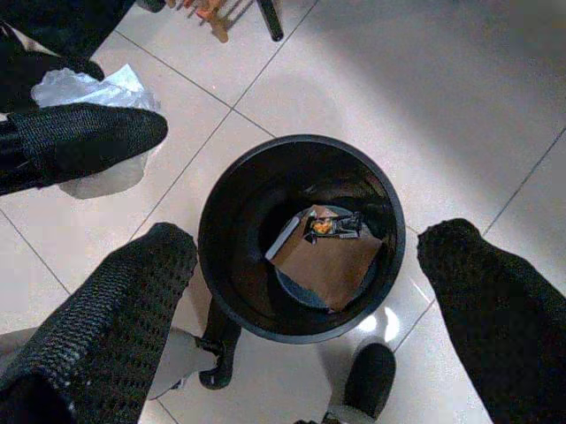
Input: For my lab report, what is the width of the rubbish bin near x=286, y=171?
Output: 9.6 in.
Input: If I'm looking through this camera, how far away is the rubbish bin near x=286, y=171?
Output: 20.5 in.
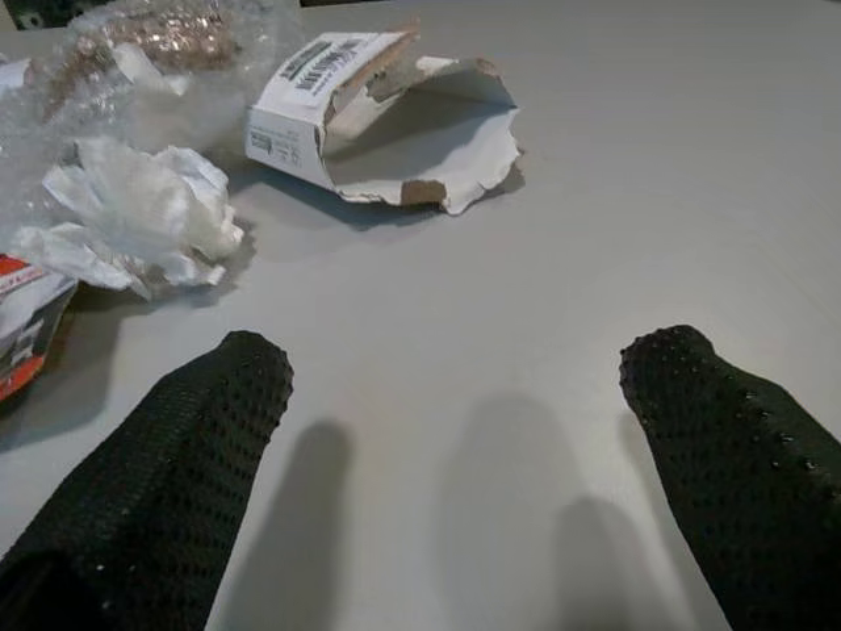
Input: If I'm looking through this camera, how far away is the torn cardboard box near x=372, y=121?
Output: 9.2 in.
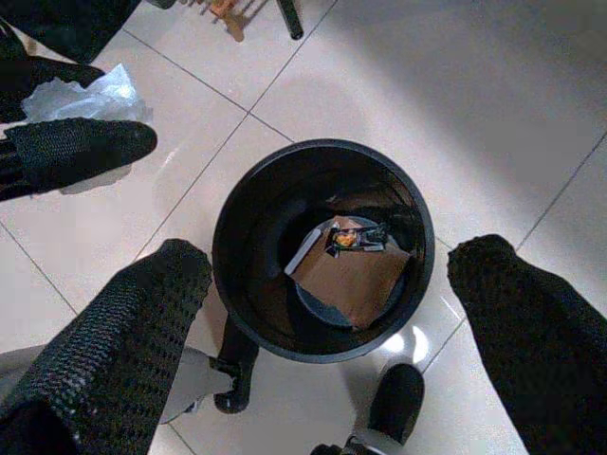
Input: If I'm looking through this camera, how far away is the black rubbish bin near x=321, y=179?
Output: 20.9 in.
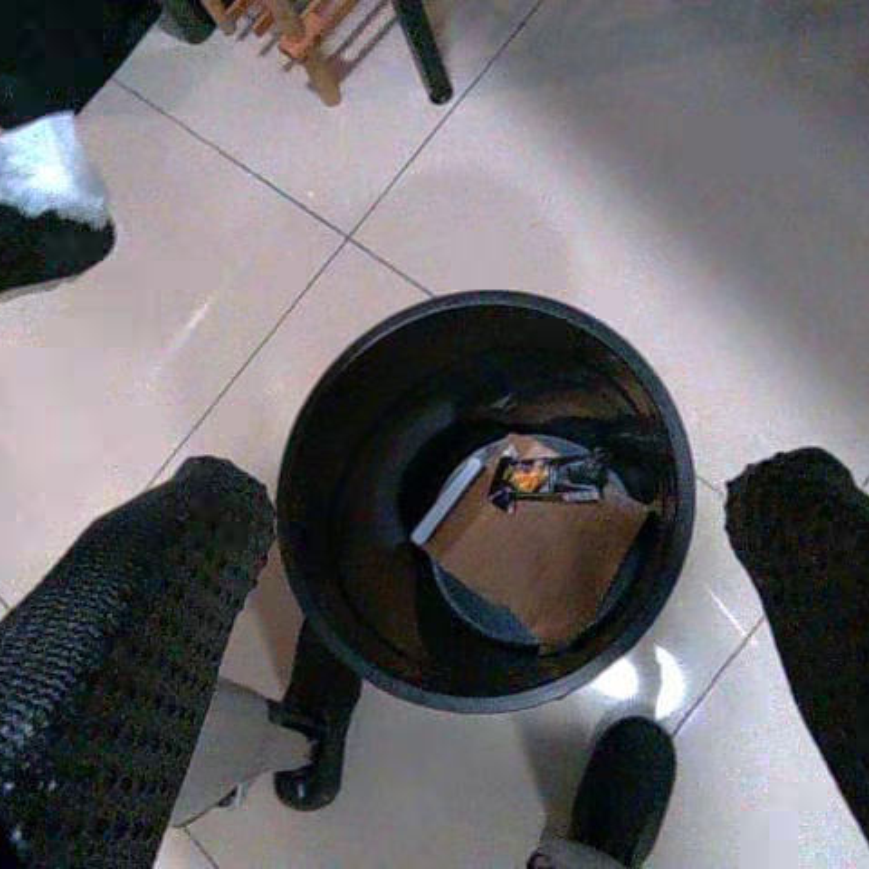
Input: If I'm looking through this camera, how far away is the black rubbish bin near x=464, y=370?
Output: 21.4 in.
